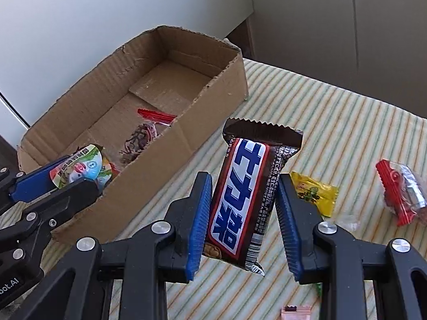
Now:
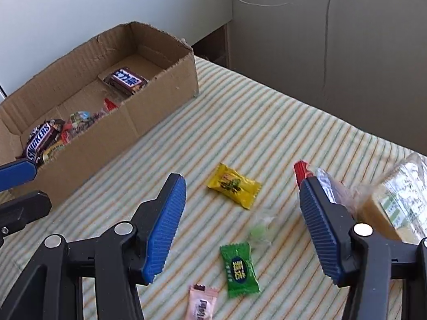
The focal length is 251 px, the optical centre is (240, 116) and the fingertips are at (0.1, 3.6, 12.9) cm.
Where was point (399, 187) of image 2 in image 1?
out of view
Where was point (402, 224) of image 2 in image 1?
out of view
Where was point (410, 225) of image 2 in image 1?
out of view
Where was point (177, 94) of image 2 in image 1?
[229, 100]
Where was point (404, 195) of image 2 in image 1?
out of view
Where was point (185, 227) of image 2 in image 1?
[265, 248]
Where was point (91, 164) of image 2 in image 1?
[145, 191]
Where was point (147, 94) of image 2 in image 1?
[200, 106]
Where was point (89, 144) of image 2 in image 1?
[139, 171]
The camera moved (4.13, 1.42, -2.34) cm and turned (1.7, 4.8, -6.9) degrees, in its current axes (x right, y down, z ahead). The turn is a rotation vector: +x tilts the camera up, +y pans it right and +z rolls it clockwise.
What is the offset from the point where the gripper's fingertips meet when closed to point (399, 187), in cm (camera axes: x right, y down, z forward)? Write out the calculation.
Match in image 1: out of view, so can't triangulate
Depth by eye ≈ 18.3 cm
Right of the camera ≈ 14.1 cm
Down from the camera ≈ 6.2 cm
Offset = (right, down, depth) - fingertips = (14.1, 6.2, 18.3) - (0.1, 3.6, 12.9) = (14.0, 2.6, 5.4) cm
Between the fingers? no
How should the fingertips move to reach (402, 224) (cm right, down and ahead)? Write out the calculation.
Match in image 1: out of view, so can't triangulate
Depth by eye ≈ 16.3 cm
Right of the camera ≈ 13.6 cm
Down from the camera ≈ 9.0 cm
Offset = (right, down, depth) - fingertips = (13.6, 9.0, 16.3) - (0.1, 3.6, 12.9) = (13.5, 5.4, 3.4) cm
Between the fingers? no
